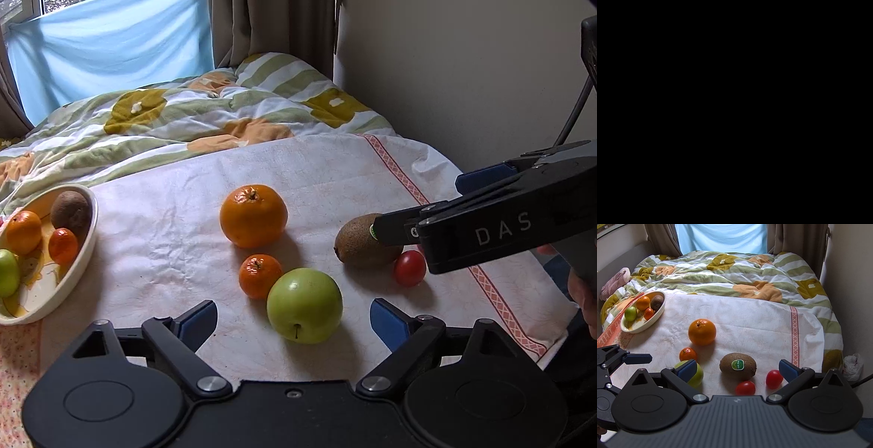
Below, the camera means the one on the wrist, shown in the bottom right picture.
<question>How about the stickered kiwi near 738,366, does it exceed 1.9 centimeters across?</question>
<answer>yes</answer>
<question>Which of the rumpled floral duvet near 735,275 or the blue sheet near 721,237 is the shorter distance from the camera?</question>
<answer>the rumpled floral duvet</answer>
<question>Work out whether the cream oval bowl near 655,318 or the stickered kiwi near 738,366 is the more distant one.</question>
<answer>the cream oval bowl</answer>
<question>From the stickered kiwi near 738,366, how far is the rumpled floral duvet near 735,275?</question>
<answer>72.2 centimeters</answer>
